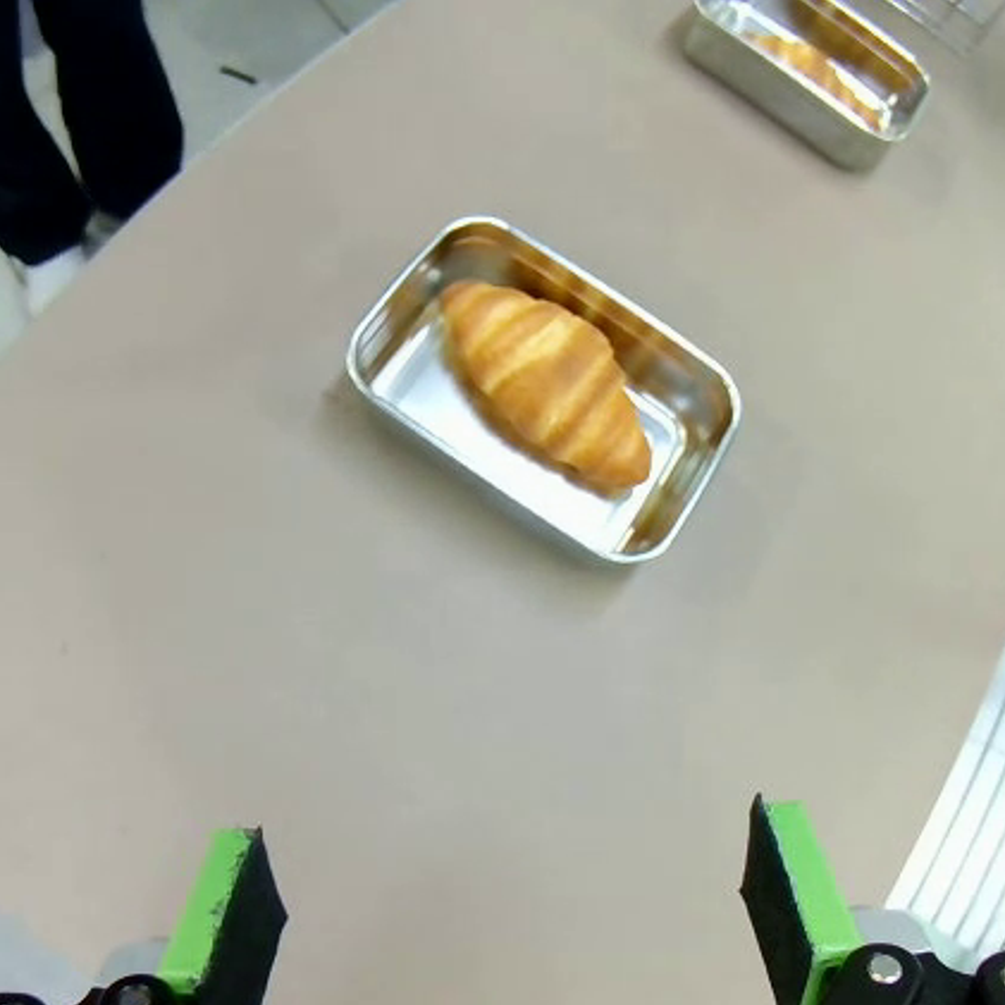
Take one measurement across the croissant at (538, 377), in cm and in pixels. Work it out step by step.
Actual size ~ 12.7 cm
Endpoints: (440, 320), (645, 439)
Size in the image = sqrt((645 - 440)**2 + (439 - 320)**2) = 237 px
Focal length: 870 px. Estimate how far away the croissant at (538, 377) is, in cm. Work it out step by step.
Distance from the camera = focal length * actual size / size in the image = 870 * 12.7 / 237 = 46.6 cm
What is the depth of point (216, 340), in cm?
45.3
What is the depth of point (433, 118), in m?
0.51
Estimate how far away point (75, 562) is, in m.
0.42
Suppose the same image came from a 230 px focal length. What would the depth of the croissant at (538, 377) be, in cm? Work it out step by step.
Distance from the camera = focal length * actual size / size in the image = 230 * 12.7 / 237 = 12.3 cm
